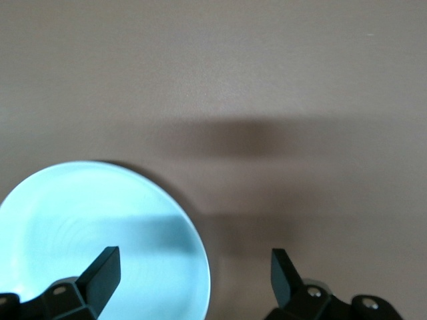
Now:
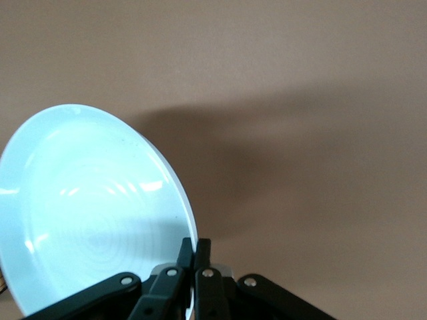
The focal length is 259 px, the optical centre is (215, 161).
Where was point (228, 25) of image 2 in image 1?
[229, 67]
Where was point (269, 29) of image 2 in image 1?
[294, 83]
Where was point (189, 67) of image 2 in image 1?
[159, 122]
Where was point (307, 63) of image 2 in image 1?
[347, 144]
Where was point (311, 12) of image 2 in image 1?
[363, 66]
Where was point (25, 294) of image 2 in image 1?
out of view
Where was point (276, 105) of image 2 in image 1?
[290, 200]
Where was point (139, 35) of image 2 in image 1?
[89, 62]
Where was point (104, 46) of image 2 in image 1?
[33, 71]
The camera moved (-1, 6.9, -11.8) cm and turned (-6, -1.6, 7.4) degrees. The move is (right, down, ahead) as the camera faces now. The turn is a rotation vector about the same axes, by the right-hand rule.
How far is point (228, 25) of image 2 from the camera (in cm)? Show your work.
In image 1: (229, 67)
Lens distortion: small
Without the rotation = (229, 67) rotated by (6, 1.6, -7.4) degrees = (222, 33)
Parallax in y = 33 − 25 = 8 px, too small to triangulate
Estimated depth ≈ 29.2 cm
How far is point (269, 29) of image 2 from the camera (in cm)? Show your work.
In image 1: (294, 83)
Lens distortion: small
Without the rotation = (294, 83) rotated by (6, 1.6, -7.4) degrees = (292, 41)
Parallax in x = 292 − 269 = 23 px
Pixels from centre = 292 − 215 = 77 px
Depth = (focal length × move right − pixels from centre × move ahead) / parallax = (259 × (-1) − 77 × (-11.8)) / 23 = (-259 − (-908.6)) / 23 = 649.6 / 23 = 28.2 cm
